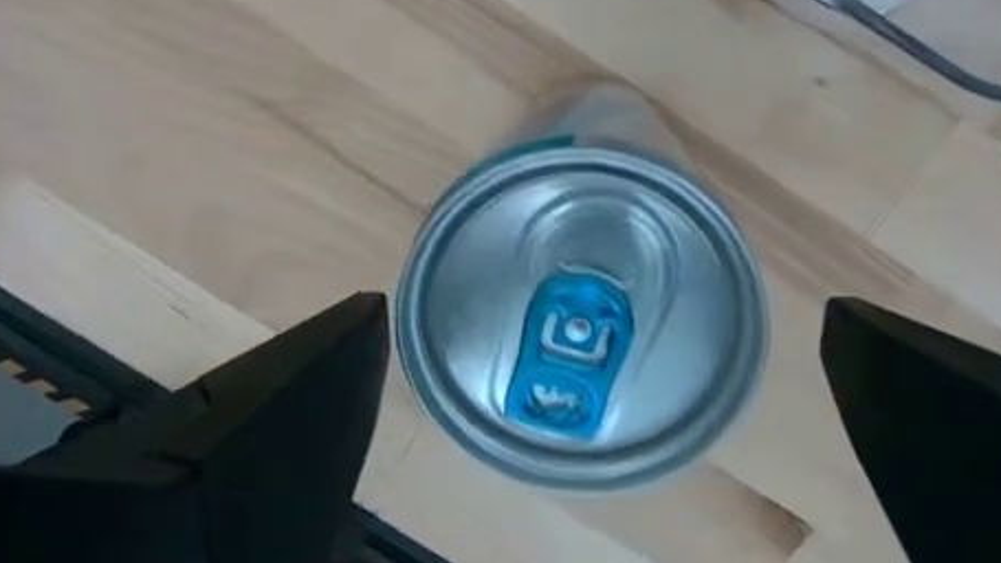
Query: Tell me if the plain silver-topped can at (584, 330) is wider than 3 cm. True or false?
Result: True
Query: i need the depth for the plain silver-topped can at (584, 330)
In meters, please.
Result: 0.100
